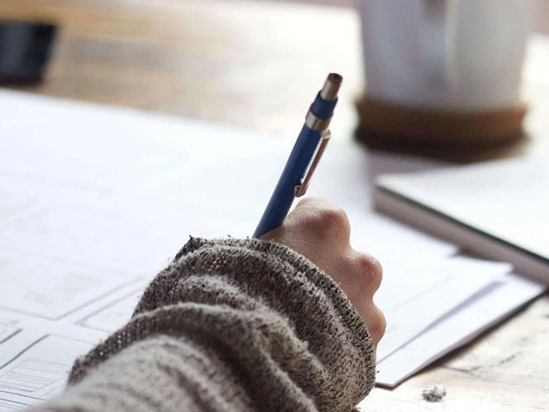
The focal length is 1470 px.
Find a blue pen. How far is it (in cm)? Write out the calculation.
Position in the image: (303, 156)
Opposite edges: (259, 236), (338, 75)
Size in pixels = √((338 − 259)² + (236 − 75)²) = 179 px
Actual size ≈ 7.4 cm
Depth = focal length × actual size / size in pixels = 1470 × 7.4 / 179 = 60.8 cm
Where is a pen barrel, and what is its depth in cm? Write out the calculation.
Position in the image: (289, 181)
Opposite edges: (259, 237), (313, 130)
Size in pixels = √((313 − 259)² + (237 − 130)²) = 120 px
Actual size ≈ 5.0 cm
Depth = focal length × actual size / size in pixels = 1470 × 5.0 / 120 = 61.2 cm
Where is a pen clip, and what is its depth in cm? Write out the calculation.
Position in the image: (314, 163)
Opposite edges: (297, 197), (328, 128)
Size in pixels = √((328 − 297)² + (197 − 128)²) = 76 px
Actual size ≈ 3.1 cm
Depth = focal length × actual size / size in pixels = 1470 × 3.1 / 76 = 60.0 cm
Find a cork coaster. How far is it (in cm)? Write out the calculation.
Position in the image: (439, 124)
Opposite edges: (360, 121), (521, 128)
Size in pixels = √((521 − 360)² + (128 − 121)²) = 161 px
Actual size ≈ 10.5 cm
Depth = focal length × actual size / size in pixels = 1470 × 10.5 / 161 = 95.9 cm
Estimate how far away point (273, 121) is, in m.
1.010
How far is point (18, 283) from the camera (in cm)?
69.4
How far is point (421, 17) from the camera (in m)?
0.909
